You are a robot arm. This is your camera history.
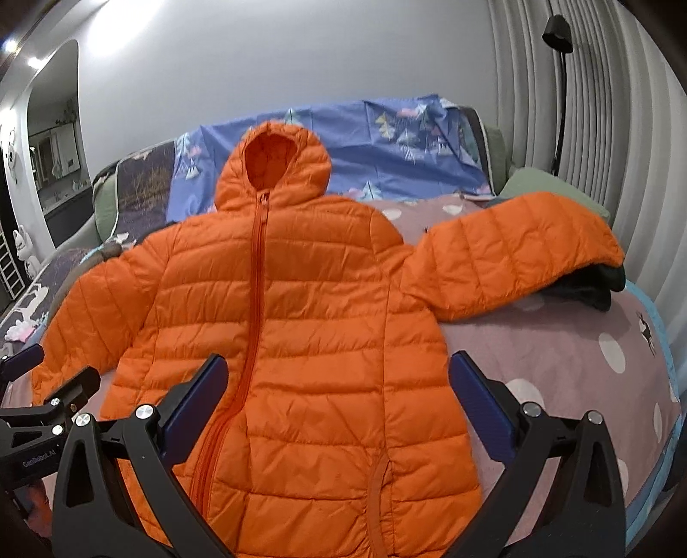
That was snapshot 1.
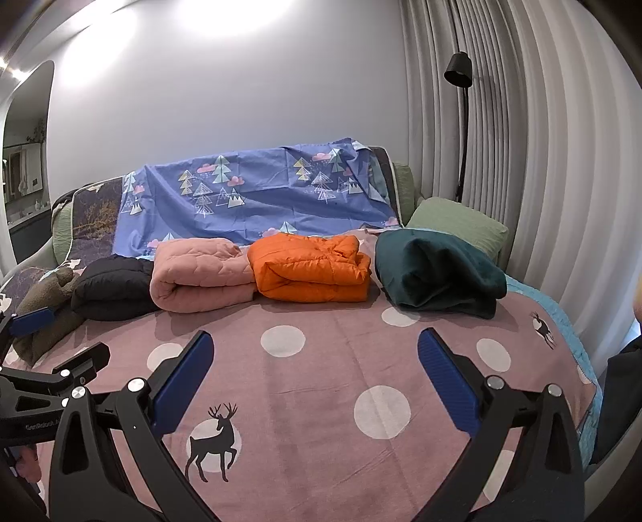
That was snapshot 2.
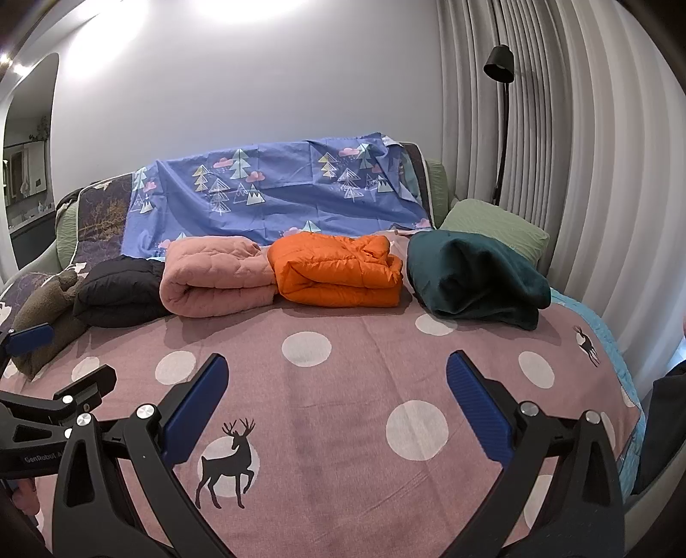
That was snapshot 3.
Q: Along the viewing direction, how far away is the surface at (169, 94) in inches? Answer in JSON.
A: {"estimate_in": 37.2}
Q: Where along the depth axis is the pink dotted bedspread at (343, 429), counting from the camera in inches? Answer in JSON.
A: {"estimate_in": 9.0}
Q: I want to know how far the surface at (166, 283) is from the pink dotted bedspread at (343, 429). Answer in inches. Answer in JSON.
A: {"estimate_in": 13.6}
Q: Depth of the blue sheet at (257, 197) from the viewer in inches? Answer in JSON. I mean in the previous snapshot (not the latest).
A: {"estimate_in": 44.1}
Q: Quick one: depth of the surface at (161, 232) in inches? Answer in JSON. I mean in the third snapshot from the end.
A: {"estimate_in": 13.9}
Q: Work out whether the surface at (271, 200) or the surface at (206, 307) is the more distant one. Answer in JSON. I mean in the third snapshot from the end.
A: {"estimate": "surface at (271, 200)"}
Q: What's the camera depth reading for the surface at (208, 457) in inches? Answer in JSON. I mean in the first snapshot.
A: {"estimate_in": 6.1}
